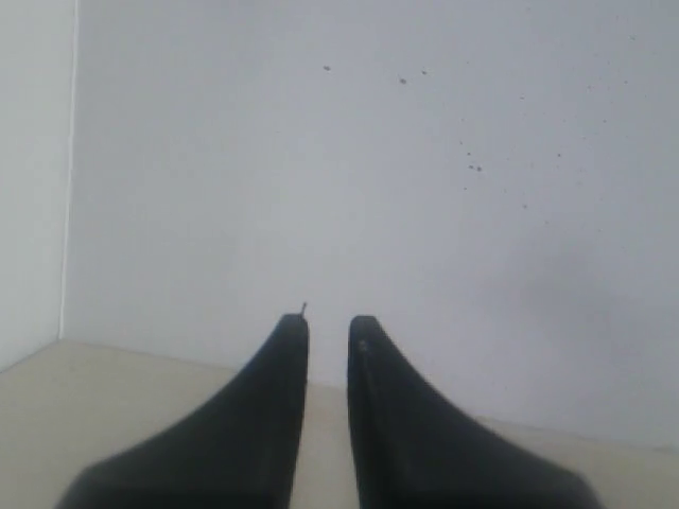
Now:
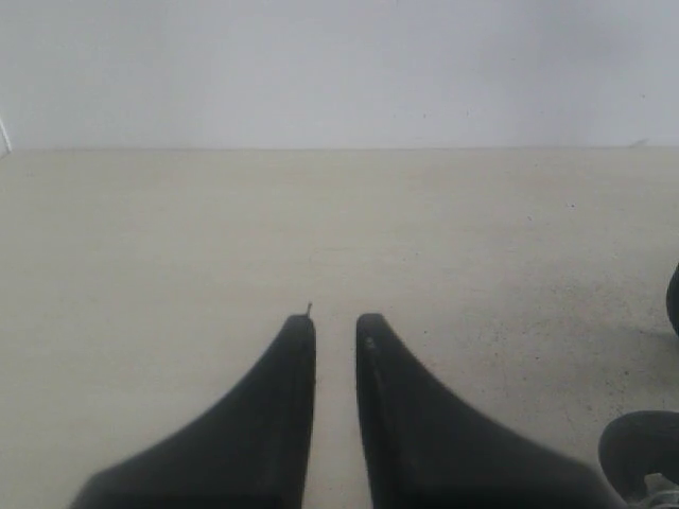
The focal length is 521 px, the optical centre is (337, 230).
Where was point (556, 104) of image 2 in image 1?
[573, 387]
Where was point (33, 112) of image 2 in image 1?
[88, 331]
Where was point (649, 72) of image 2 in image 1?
[660, 370]
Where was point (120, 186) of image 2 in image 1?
[149, 415]
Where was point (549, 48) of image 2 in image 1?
[563, 336]
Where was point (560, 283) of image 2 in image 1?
out of view
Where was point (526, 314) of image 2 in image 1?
out of view
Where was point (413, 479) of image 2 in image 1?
on the gripper
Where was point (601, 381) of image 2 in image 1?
out of view
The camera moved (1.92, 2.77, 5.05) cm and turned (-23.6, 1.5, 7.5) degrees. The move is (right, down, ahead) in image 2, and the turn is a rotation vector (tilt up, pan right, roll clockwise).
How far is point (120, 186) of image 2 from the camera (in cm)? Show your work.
In image 1: (149, 415)
Lens distortion: small
Without the rotation = (149, 415) rotated by (23.6, -1.5, -7.5) degrees = (157, 217)
Shift in x = 157 - 120 = 37 px
Pixels from centre = 157 - 337 = -180 px
Depth = (focal length * move right - pixels from centre * move ahead) / shift = (521 * 1.92 - (-180) * 5.05) / 37 = (1000.32 - (-909)) / 37 = 1909.32 / 37 = 51.6 cm
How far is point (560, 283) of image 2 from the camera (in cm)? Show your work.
In image 1: out of view, so can't triangulate
Depth by eye: about 39.7 cm
